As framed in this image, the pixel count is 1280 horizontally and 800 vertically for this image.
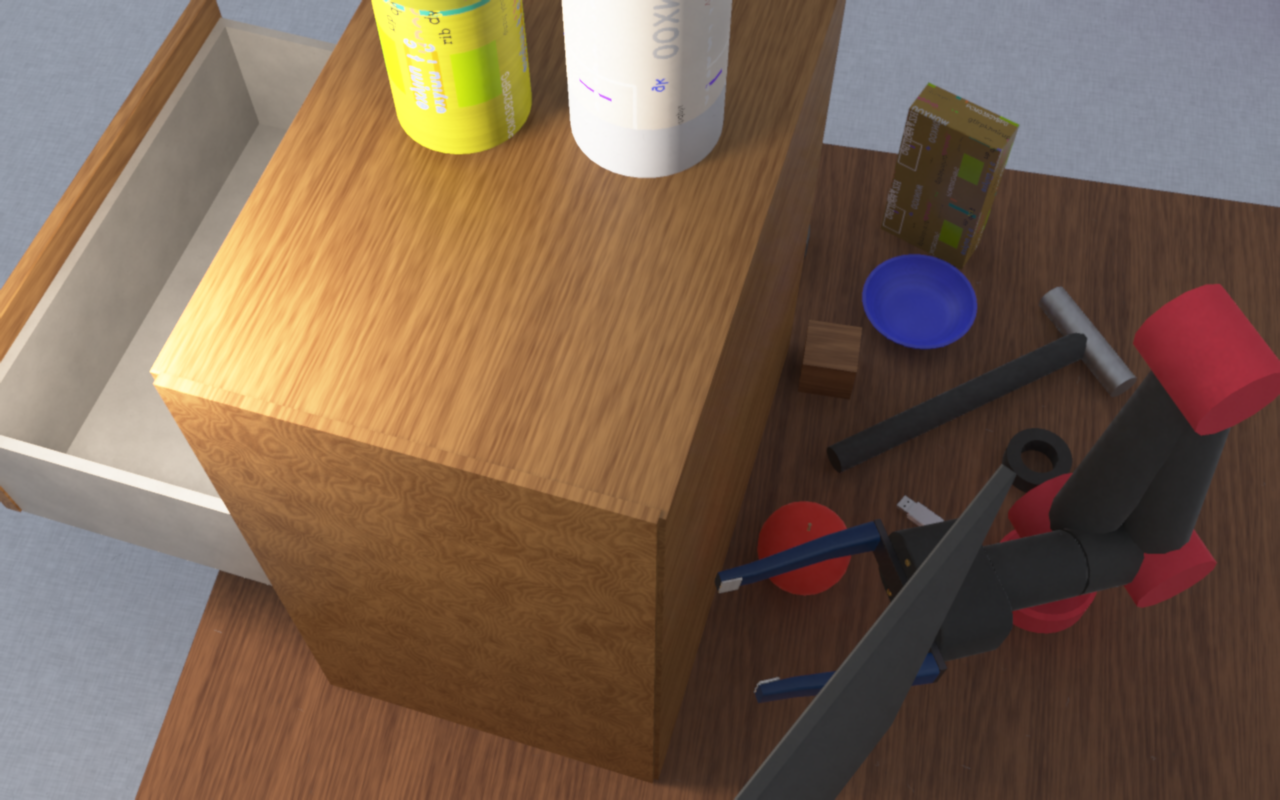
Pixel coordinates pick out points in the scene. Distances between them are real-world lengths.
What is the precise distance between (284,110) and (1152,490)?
75.2cm

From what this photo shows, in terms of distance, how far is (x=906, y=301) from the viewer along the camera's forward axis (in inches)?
51.11

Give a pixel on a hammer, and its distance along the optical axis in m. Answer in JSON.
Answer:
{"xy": [996, 383], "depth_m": 1.229}

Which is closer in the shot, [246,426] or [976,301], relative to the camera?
[246,426]

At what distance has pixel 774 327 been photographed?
1041 millimetres

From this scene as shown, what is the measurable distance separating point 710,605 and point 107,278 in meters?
0.53

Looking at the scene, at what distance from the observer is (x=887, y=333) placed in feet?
4.17

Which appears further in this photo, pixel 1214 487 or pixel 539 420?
pixel 1214 487

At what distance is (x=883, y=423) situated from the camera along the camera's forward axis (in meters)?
1.21

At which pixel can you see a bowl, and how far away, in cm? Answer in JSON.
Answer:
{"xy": [919, 301], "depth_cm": 129.8}

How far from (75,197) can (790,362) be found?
617 millimetres

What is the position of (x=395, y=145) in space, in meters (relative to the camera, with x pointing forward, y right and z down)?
(0.796, -0.140, -0.145)

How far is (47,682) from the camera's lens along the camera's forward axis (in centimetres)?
181.1

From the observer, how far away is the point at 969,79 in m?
2.34

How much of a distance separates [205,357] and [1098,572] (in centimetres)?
64.0

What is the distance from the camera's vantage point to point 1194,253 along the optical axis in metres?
1.33

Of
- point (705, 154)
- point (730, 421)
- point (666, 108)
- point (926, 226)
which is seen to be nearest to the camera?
point (666, 108)

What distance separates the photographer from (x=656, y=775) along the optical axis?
3.502 ft

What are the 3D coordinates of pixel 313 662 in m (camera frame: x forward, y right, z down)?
(1.127, -0.264, 0.212)
